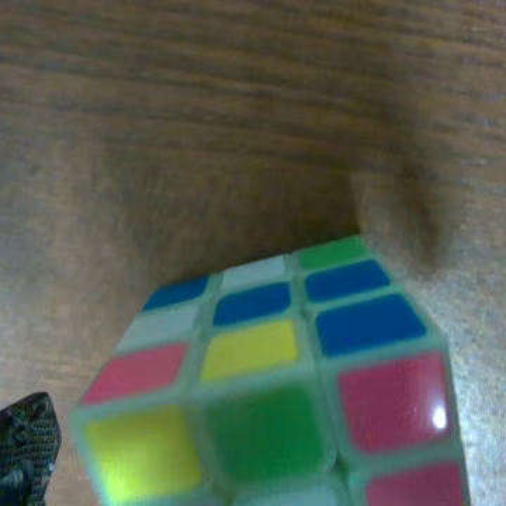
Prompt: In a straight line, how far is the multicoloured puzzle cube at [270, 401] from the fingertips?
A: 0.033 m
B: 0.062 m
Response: A

